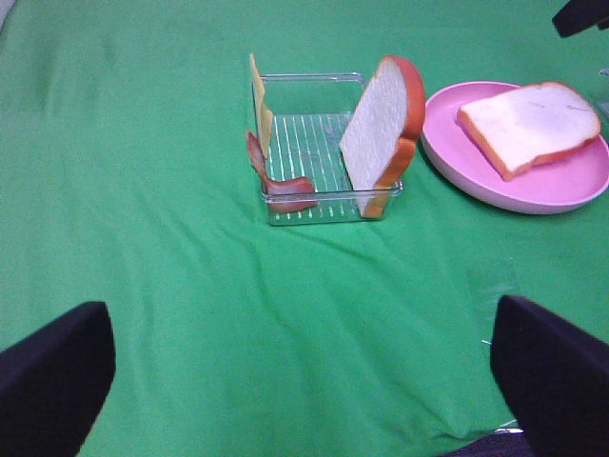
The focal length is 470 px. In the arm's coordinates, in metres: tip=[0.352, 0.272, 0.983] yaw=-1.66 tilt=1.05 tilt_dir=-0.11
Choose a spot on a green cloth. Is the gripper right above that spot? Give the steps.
Green cloth: at (326, 338)
Spot straight below the gripper: below the image
Gap right in the image ~ 0.036 m
Gap up in the image ~ 0.111 m
Image right, in the arm's axes = (cos(yaw), sin(yaw)) = (cos(-1.66), sin(-1.66)) = (-0.089, -0.996)
Image up, in the arm's axes = (-sin(yaw), cos(yaw)) = (0.996, -0.089)
Move = gap right * image right + gap up * image up = 0.036 * (-0.089, -0.996) + 0.111 * (0.996, -0.089) = (0.107, -0.046) m
New position = tip + move = (0.352, 0.272) + (0.107, -0.046) = (0.459, 0.226) m
Distance to move = sqrt(0.107**2 + (-0.046)**2) = 0.116 m
Lined up (within 0.02 m)? 0.116 >= 0.02, so no
